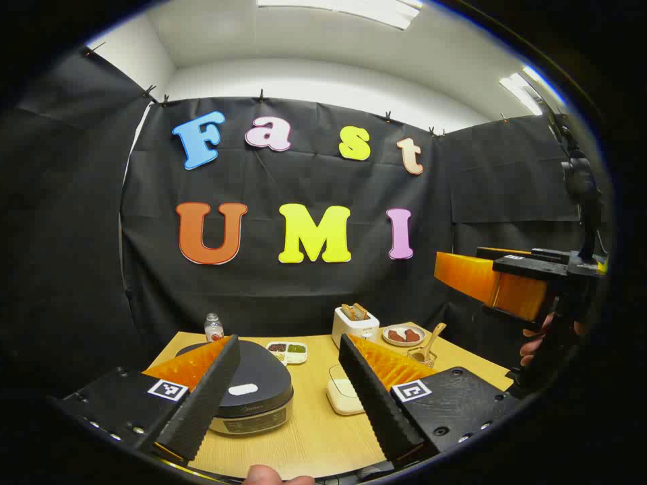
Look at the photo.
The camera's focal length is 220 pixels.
distance from camera to the pale oval button seen at (243, 390)? I need it in cm.
22.8 cm.
When you look at this photo, can you tell me which of the two, the plate seen at (404, 335) or the divided dish seen at (287, 352), is positioned farther away from the camera that took it?
The plate.
Okay, the small bottle seen at (214, 328) versus pixel (389, 157): which one's closer to the camera?
The small bottle seen at (214, 328).
How far apart are the small bottle seen at (214, 328) and the white toaster seen at (354, 326) in real space, point to point? I need it in cm.
42.9 cm.
